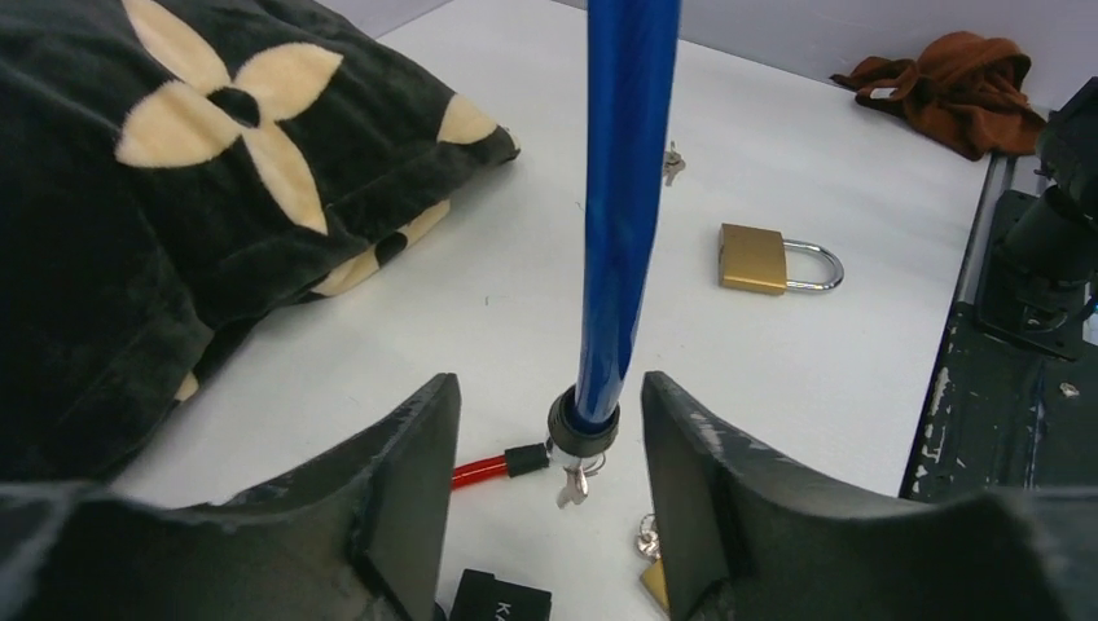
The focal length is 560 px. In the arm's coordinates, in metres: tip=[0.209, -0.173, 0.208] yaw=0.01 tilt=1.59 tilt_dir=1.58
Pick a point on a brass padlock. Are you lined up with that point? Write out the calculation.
Brass padlock: pixel (752, 246)
Where the gripper would land if lowered vertically: (551, 587)
Offset right in the picture: about 0.166 m
Offset up in the picture: about 0.256 m
Picture right, in the arm's axes = (cos(yaw), sin(yaw)) = (cos(0.01), sin(0.01)) = (1.000, 0.010)
Picture up, in the arm's axes = (-sin(yaw), cos(yaw)) = (-0.010, 1.000)
Move = offset right * picture right + offset up * picture up = 0.166 * (1.000, 0.010) + 0.256 * (-0.010, 1.000) = (0.163, 0.258) m
New position = tip + move = (0.209, -0.173) + (0.163, 0.258) = (0.372, 0.085) m
Length of the move = sqrt(0.163^2 + 0.258^2) = 0.305 m
Lined up (within 0.02 m)? 0.305 >= 0.02, so no
